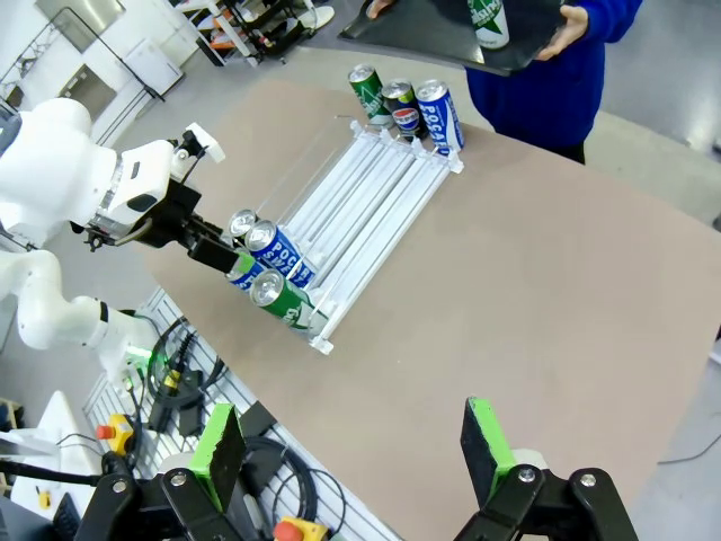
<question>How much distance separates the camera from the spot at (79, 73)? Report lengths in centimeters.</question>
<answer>About 300.2 centimeters</answer>
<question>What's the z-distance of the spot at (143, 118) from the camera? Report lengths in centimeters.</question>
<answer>About 349.2 centimeters</answer>
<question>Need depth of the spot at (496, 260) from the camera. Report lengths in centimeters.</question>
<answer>About 56.3 centimeters</answer>
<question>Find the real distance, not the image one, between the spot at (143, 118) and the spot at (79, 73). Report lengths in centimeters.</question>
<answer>About 89.3 centimeters</answer>
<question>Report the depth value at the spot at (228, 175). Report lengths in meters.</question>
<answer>About 0.894 meters</answer>
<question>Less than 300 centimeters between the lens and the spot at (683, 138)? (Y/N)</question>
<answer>Y</answer>
